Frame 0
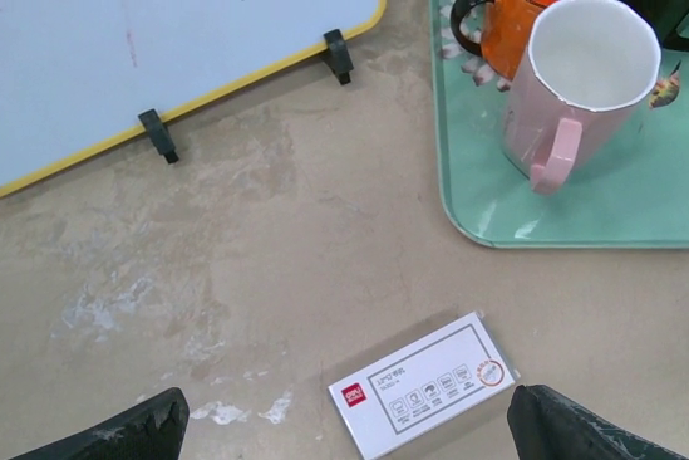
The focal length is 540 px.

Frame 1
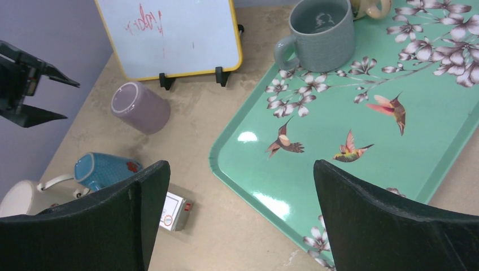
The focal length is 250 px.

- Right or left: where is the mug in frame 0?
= right
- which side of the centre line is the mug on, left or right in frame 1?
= left
